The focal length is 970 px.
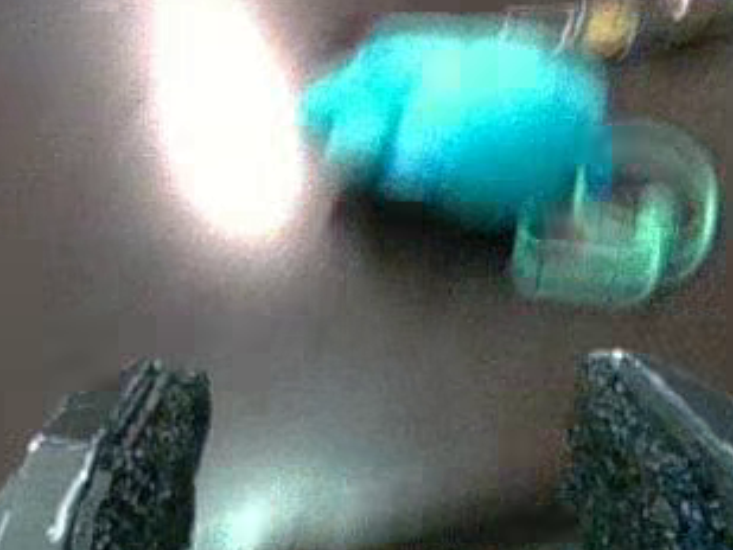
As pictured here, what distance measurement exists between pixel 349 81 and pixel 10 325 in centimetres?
13.2

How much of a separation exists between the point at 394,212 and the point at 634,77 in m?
0.100

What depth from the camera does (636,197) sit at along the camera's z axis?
295 millimetres

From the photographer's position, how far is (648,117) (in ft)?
1.060

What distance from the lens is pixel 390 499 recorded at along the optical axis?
233mm

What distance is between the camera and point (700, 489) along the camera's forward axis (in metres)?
0.081

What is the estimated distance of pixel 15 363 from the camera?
0.289 metres

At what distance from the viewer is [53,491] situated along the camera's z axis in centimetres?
7.6

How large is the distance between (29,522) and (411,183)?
217 mm

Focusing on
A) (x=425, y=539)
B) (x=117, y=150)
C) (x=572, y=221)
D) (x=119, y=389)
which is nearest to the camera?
(x=119, y=389)

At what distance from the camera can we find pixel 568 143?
279 millimetres

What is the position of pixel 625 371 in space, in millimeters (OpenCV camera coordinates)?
(26, 10, 101)

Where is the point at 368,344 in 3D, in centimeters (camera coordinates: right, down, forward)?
(0.1, 1.9, 27.0)

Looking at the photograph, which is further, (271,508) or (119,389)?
(271,508)

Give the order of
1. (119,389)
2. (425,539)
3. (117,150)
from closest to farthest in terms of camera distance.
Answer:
(119,389), (425,539), (117,150)

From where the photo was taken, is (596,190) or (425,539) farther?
(596,190)

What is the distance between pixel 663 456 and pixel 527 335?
0.178m

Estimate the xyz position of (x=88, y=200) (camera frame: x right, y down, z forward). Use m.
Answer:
(-0.100, -0.027, 0.347)

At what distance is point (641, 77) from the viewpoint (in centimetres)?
33.9

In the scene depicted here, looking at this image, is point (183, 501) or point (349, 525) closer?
point (183, 501)

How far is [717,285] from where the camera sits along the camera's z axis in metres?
0.266

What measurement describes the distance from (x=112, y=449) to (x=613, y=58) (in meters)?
0.301
